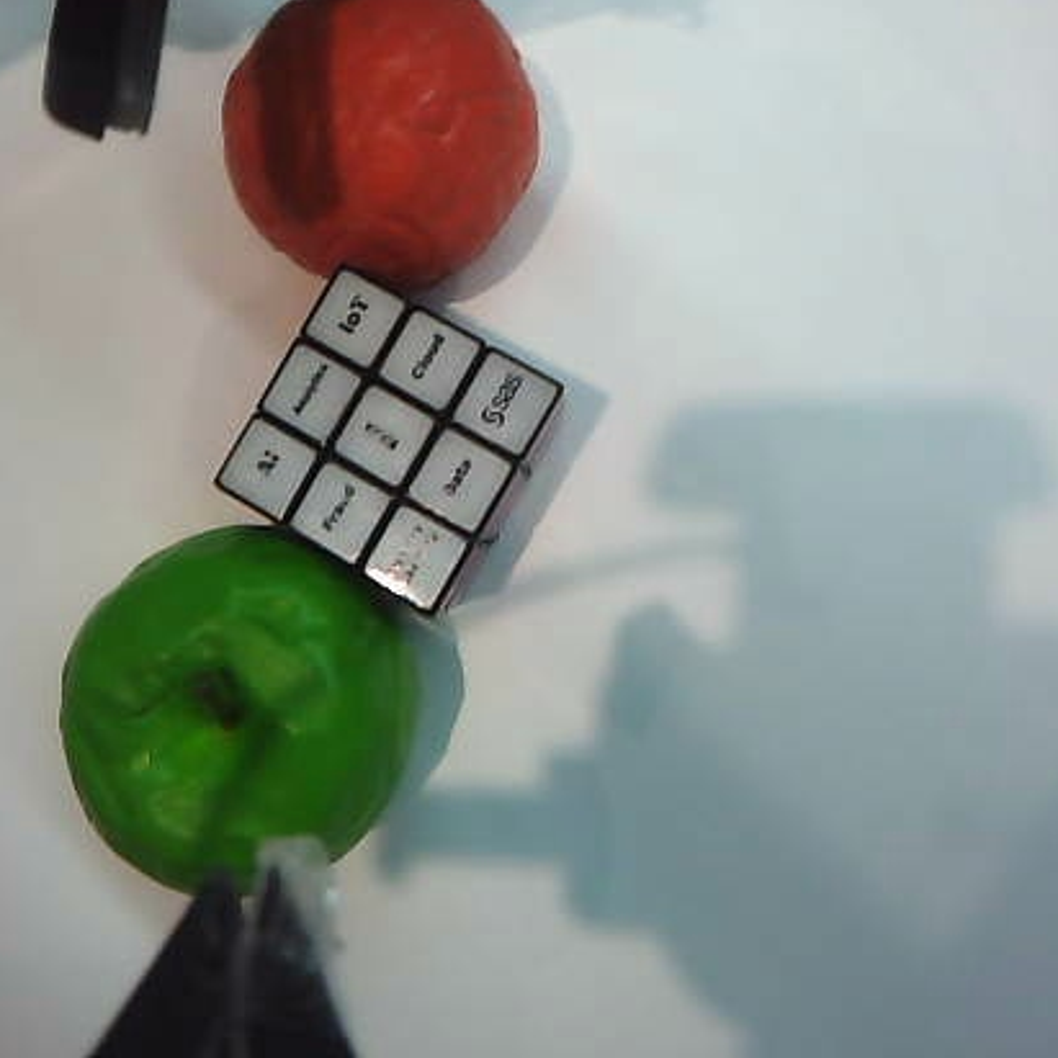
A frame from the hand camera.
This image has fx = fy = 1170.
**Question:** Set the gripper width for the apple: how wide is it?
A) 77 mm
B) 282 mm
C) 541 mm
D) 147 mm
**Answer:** A

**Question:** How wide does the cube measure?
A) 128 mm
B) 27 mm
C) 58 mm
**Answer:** C

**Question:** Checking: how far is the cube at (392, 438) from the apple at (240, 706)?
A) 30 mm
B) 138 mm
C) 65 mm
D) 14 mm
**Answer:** C

